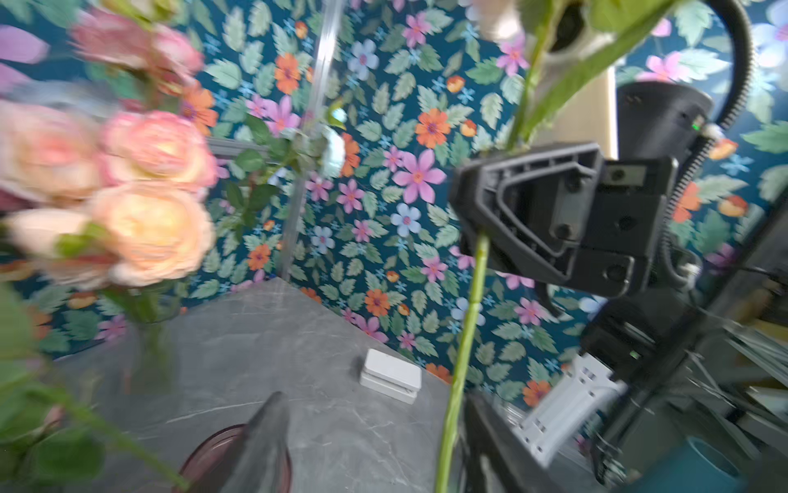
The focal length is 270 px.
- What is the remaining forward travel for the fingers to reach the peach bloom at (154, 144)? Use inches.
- Approximately 6.4 inches.
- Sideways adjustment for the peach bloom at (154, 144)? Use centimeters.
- Roughly 17.6 centimeters left for the peach bloom at (154, 144).
